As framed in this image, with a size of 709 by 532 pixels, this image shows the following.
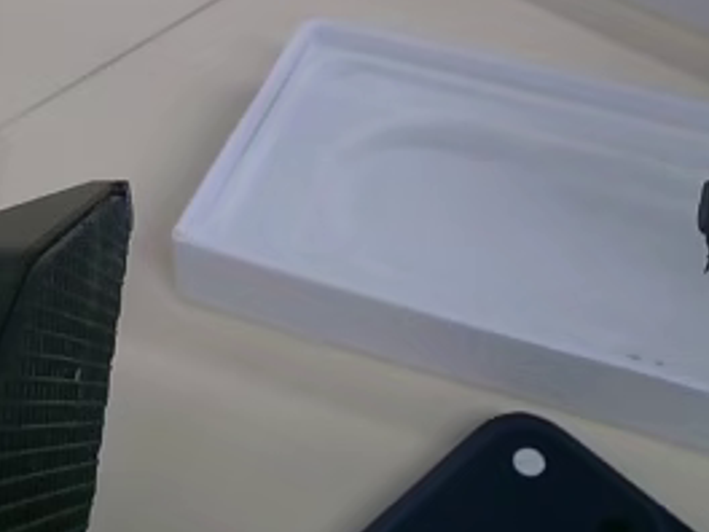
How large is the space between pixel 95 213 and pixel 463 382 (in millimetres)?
148

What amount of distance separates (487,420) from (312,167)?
0.268 feet

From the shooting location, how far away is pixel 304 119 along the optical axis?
0.278 metres

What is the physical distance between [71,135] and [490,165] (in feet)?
0.357

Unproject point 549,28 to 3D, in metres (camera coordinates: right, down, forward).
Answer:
(0.059, -0.073, 0.318)

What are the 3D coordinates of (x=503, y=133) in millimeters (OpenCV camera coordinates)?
(39, -35, 279)

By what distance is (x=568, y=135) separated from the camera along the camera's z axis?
0.280 meters

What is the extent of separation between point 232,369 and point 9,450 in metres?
0.159

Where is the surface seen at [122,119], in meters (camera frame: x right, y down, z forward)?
(-0.062, -0.039, 0.277)

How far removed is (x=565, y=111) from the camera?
28.7cm

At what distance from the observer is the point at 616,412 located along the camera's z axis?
0.223m

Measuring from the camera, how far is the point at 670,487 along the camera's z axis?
0.705ft

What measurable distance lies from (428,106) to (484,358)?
8.4 centimetres

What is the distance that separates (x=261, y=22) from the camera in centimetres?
31.0

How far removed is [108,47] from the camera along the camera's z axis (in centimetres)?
29.8

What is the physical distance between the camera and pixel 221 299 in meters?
0.237

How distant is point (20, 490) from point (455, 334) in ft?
0.523

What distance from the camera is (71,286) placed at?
0.085m
